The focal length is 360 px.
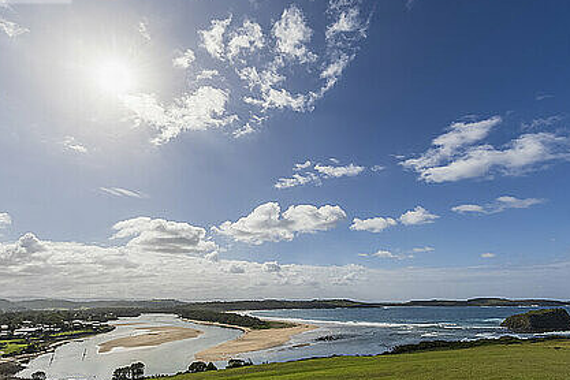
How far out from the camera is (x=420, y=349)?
63567 mm

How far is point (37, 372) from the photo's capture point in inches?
2788

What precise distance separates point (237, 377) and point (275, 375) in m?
4.35

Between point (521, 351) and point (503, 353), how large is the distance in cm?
299

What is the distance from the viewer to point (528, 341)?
63807 millimetres

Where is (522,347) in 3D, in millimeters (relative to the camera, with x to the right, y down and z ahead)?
(33372, 22374, 51854)

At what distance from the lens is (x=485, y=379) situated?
29.4 metres

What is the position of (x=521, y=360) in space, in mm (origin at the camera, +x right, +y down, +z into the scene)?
(24403, 17730, 38179)

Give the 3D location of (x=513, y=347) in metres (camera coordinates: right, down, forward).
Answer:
(32.02, 22.37, 51.82)

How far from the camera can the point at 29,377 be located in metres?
70.4

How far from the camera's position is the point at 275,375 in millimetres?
39221

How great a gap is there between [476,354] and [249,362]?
41.6 metres

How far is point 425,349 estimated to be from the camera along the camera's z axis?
63.0m

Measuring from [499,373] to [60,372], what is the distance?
83.5 meters

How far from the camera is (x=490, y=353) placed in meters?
44.7

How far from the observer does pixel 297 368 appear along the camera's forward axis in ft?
143
